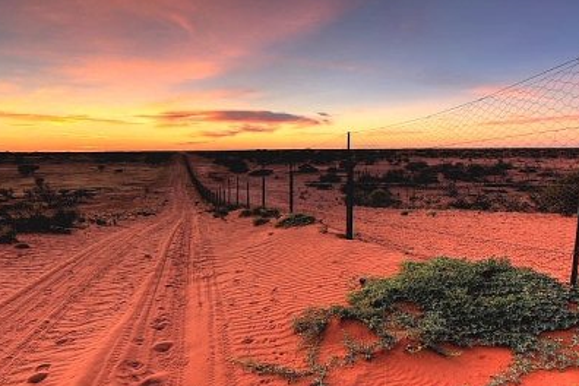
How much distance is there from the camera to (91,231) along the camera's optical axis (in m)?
17.8

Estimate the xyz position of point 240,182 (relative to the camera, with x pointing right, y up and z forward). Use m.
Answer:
(-4.97, 1.01, 45.52)

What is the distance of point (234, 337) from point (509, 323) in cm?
416

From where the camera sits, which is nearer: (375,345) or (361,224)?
(375,345)

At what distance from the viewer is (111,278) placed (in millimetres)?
10516

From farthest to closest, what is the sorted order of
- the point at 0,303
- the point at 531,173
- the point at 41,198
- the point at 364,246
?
1. the point at 531,173
2. the point at 41,198
3. the point at 364,246
4. the point at 0,303

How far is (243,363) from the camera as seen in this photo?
5.65 meters

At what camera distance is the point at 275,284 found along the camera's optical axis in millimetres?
9151

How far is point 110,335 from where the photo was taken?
692cm

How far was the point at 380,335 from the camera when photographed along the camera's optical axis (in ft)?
18.4

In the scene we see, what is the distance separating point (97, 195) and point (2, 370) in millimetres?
29848

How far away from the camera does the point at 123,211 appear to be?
25.2m

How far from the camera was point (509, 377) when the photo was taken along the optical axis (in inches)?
172

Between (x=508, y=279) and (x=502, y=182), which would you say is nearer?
(x=508, y=279)

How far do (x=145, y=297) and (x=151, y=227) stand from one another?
10.4 meters

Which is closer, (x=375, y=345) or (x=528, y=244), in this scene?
(x=375, y=345)

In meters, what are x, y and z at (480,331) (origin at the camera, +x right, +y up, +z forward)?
(2.65, -1.92, 5.36)

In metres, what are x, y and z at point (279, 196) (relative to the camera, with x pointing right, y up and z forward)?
(-0.57, -0.36, 31.82)

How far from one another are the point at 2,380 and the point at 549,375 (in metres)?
6.90

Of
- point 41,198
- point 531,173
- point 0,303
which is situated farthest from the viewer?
point 531,173

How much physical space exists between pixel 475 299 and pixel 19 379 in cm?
650

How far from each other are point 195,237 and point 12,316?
784cm

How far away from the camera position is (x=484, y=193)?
2673 centimetres
